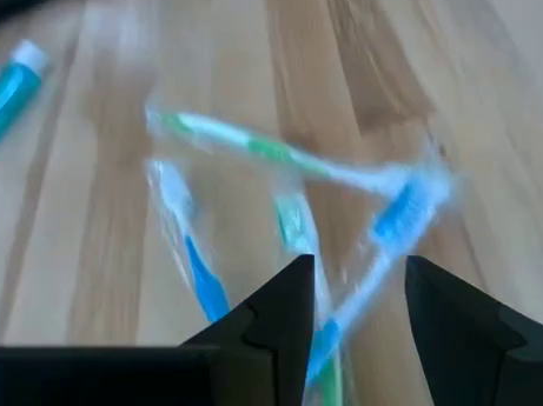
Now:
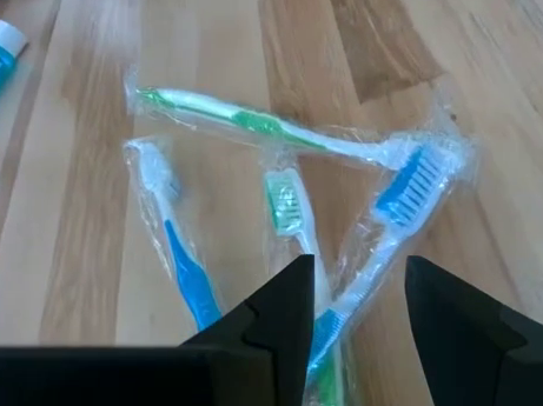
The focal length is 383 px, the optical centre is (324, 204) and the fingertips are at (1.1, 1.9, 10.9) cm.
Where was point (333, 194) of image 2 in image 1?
[335, 217]
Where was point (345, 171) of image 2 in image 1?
[347, 196]
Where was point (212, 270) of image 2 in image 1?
[227, 281]
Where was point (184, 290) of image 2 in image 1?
[202, 299]
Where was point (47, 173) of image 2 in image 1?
[71, 187]
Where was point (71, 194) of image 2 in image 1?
[94, 208]
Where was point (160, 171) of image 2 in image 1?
[179, 191]
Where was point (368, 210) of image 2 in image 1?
[366, 232]
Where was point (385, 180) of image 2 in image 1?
[381, 206]
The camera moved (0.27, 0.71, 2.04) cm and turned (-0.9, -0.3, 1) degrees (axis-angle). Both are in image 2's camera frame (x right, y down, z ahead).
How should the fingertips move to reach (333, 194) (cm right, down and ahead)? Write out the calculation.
Match in image 1: (335, 217)
Lens distortion: small
Corrected for the turn = (335, 217) rotated by (0.9, 0.3, -1) degrees = (337, 211)
Disparity in y = 211 - 194 = 17 px
Pixels from centre = 211 - 204 = 7 px
Depth = (focal length * move down - pixels from centre * move ahead) / disparity = (383 * 0.71 - 7 * 2.04) / 17 = (271.93 - 14.28) / 17 = 257.65 / 17 = 15.2 cm
Right of the camera = (x - centre x) * depth / focal length = (333 - 324) * 15.2 / 383 = 0.4 cm
Down from the camera = (y - centre y) * depth / focal length = (194 - 204) * 15.2 / 383 = -0.4 cm
From the fingertips = (right, down, depth) - fingertips = (0.4, -0.4, 15.2) - (1.1, 1.9, 10.9) = (-0.7, -2.3, 4.3) cm
Between the fingers? no
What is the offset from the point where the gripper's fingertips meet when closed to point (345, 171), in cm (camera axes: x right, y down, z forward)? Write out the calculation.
Match in image 1: (347, 196)
Lens distortion: small
Corrected for the turn = (347, 196) rotated by (0.9, 0.3, -1) degrees = (349, 190)
Disparity in y = 190 - 171 = 19 px
Pixels from centre = 190 - 204 = -14 px
Depth = (focal length * move down - pixels from centre * move ahead) / disparity = (383 * 0.71 - (-14) * 2.04) / 19 = (271.93 - (-28.56)) / 19 = 300.49 / 19 = 15.8 cm
Right of the camera = (x - centre x) * depth / focal length = (345 - 324) * 15.8 / 383 = 0.9 cm
Down from the camera = (y - centre y) * depth / focal length = (171 - 204) * 15.8 / 383 = -1.4 cm
From the fingertips = (right, down, depth) - fingertips = (0.9, -1.4, 15.8) - (1.1, 1.9, 10.9) = (-0.2, -3.3, 4.9) cm
Between the fingers? no
